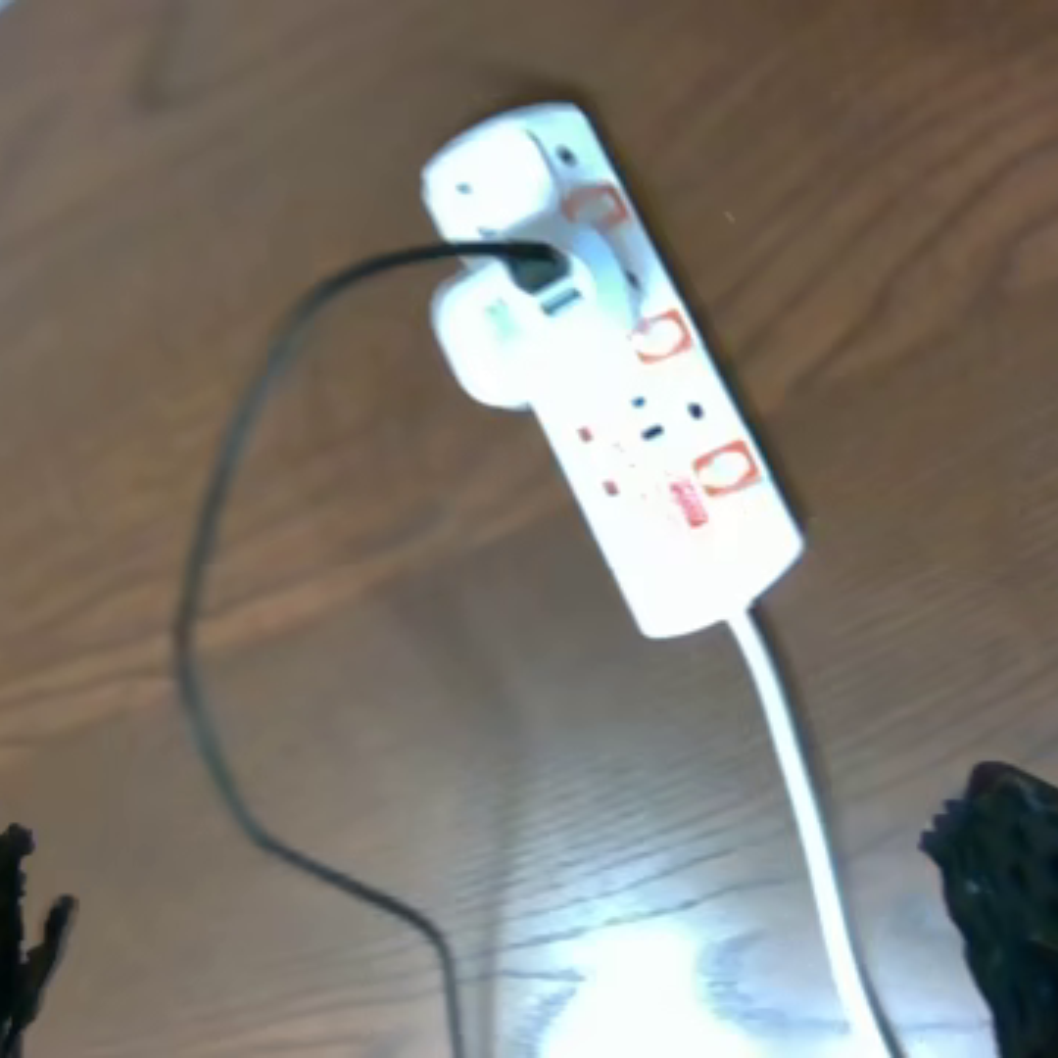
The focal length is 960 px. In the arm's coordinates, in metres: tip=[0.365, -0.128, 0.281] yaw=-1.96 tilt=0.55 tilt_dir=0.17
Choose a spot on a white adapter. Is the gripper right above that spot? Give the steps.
White adapter: pixel (577, 348)
Where the gripper would land: (683, 639)
Error right in the picture ≈ -0.029 m
Error up in the picture ≈ 0.104 m
Picture right, in the arm's axes = (cos(yaw), sin(yaw)) = (cos(-1.96), sin(-1.96)) = (-0.379, -0.925)
Picture up, in the arm's axes = (-sin(yaw), cos(yaw)) = (0.925, -0.379)
Move = error right · picture right + error up · picture up = -0.029 · (-0.379, -0.925) + 0.104 · (0.925, -0.379) = (0.107, -0.013) m
Goal = tip + move = (0.365, -0.128) + (0.107, -0.013) = (0.472, -0.141) m
Distance to move = √(0.107² + (-0.013)²) = 0.108 m
Lined up (within 0.02 m)? 0.108 ≥ 0.02, so no
